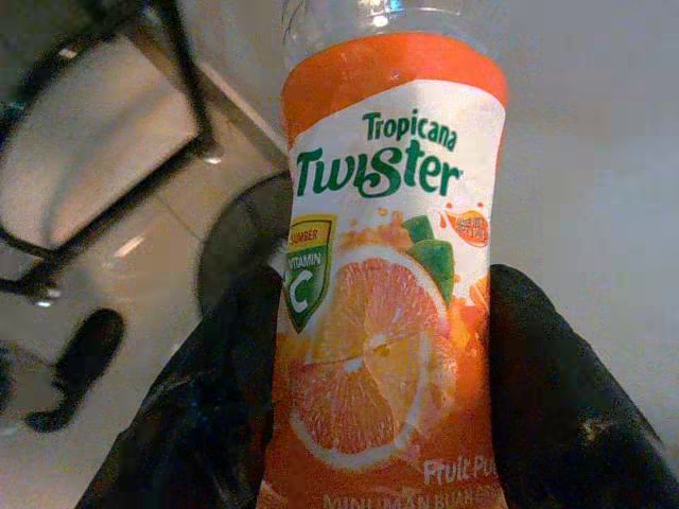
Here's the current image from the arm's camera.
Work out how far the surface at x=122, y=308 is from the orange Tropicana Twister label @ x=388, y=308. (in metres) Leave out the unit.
0.688
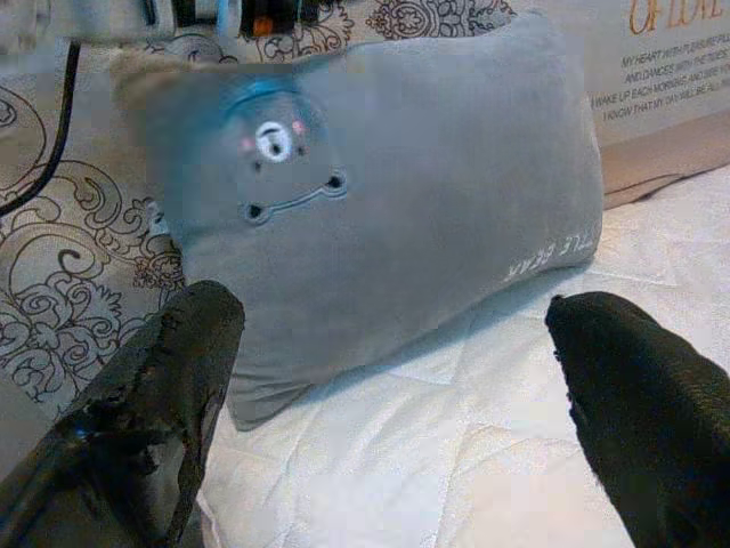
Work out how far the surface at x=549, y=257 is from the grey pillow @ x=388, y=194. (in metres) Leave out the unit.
0.173
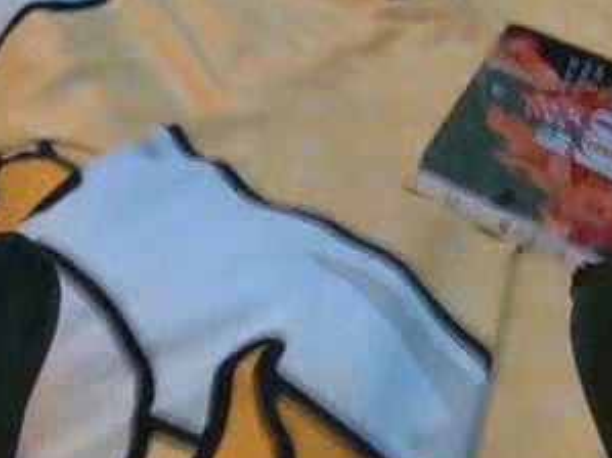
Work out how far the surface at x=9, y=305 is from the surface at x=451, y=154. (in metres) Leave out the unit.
0.258
